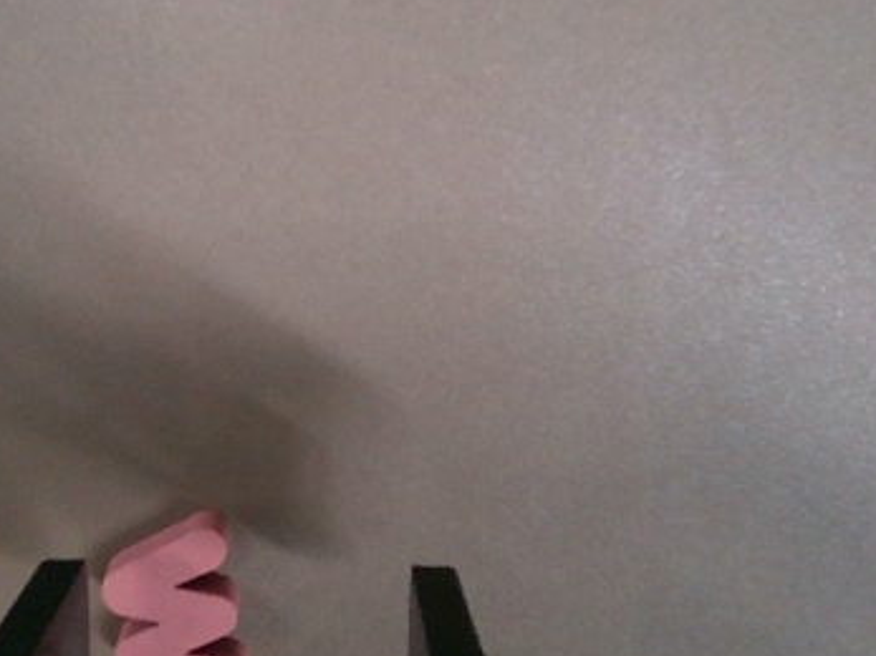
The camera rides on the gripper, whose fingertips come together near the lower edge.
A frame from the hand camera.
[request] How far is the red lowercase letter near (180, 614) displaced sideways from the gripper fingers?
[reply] Left by 1.3 centimetres
